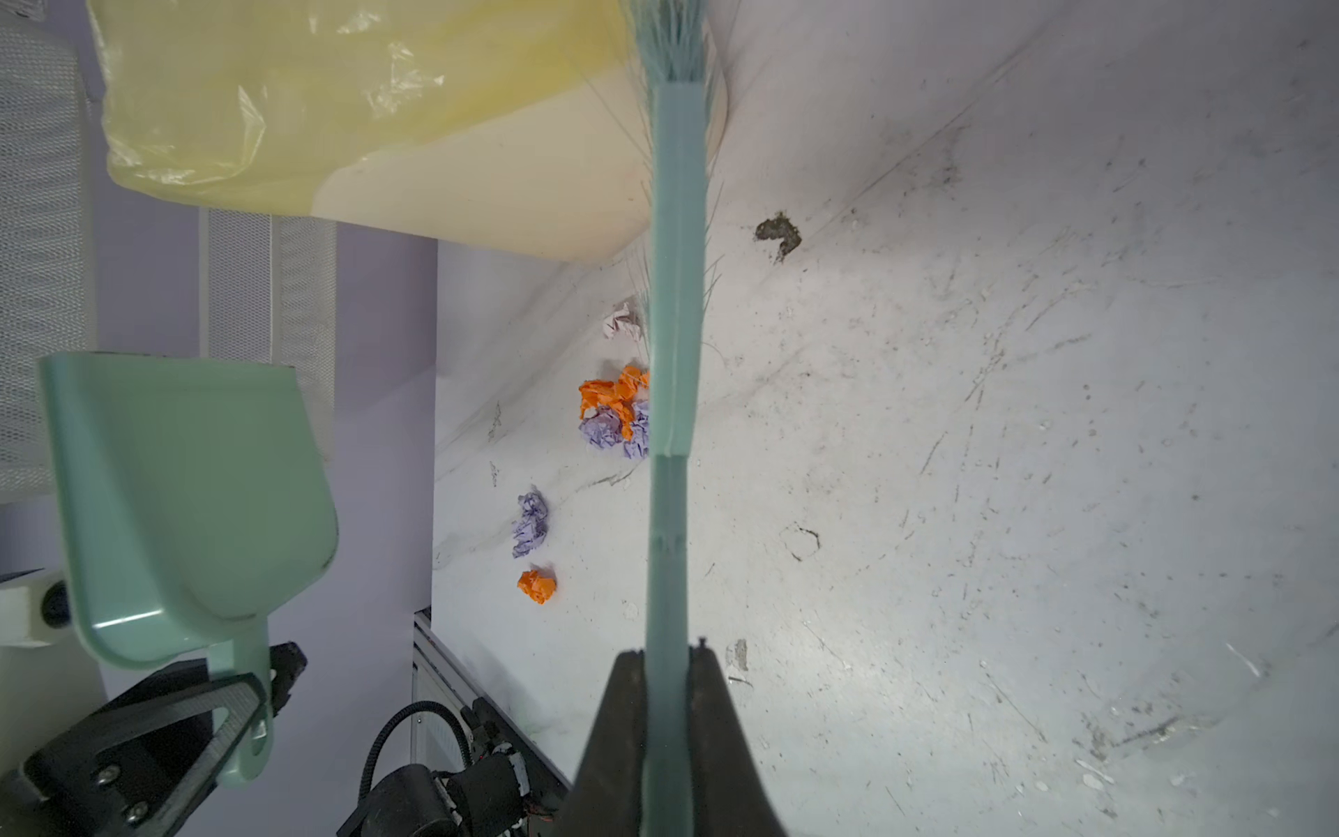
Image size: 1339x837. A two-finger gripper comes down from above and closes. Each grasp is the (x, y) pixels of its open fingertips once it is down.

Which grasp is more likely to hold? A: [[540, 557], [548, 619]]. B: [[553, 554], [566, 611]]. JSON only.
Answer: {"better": "A", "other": "misses"}

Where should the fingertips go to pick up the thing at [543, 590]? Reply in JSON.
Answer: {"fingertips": [[539, 561], [543, 612]]}

